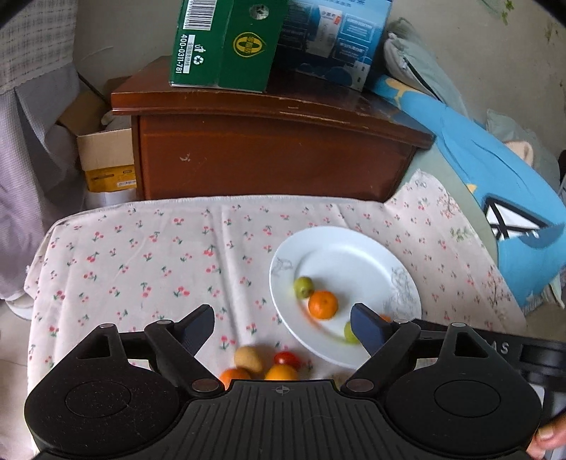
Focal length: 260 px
Which object, the surface at (184, 220) or the surface at (201, 96), has more distance to the camera? Reply in plain English.

Between the surface at (184, 220) and the surface at (201, 96), the more distant from the lens is the surface at (184, 220).

If I drew a straight line from the surface at (196, 71) to the cherry-print cloth seen at (148, 255), how long would it be in millimeters? Reply in plain English.

Taking depth into account, the surface at (196, 71) and the cherry-print cloth seen at (148, 255) are 220 mm apart.

Range to the cherry-print cloth seen at (148, 255) in millimeters? Reply in plain English.

The distance from the camera to the cherry-print cloth seen at (148, 255) is 288 mm.

camera to the surface at (307, 157) distance pls
[millimeters] Reply in plain English.

By my estimate, the surface at (307, 157) is 372 mm from the camera.

Which is closer: the surface at (196, 71), the surface at (271, 167)? Reply in plain English.

Weighing the surface at (196, 71) against the surface at (271, 167) for camera distance, the nearer is the surface at (196, 71).

In the actual world, the surface at (201, 96) is how far from the surface at (184, 220) in millimeters? Reply in plain English.

Taking depth into account, the surface at (201, 96) and the surface at (184, 220) are 164 mm apart.

